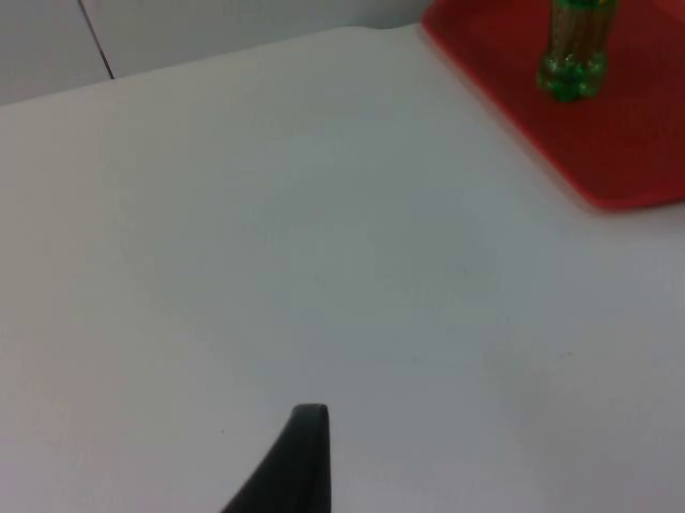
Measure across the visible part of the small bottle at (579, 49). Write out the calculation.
Real span ≈ 5.4 cm
Edges: (547, 43), (606, 54)
Apparent span = √((606 − 547)² + (54 − 43)²) = 60 px
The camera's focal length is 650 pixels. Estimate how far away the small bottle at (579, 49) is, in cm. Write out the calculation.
Depth = focal length × real span / apparent span = 650 × 5.4 / 60 = 58.5 cm
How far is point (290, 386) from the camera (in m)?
0.46
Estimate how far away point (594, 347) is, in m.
0.45
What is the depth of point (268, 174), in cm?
60.2
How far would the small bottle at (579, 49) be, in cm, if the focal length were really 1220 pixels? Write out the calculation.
Depth = focal length × real span / apparent span = 1220 × 5.4 / 60 = 109.8 cm
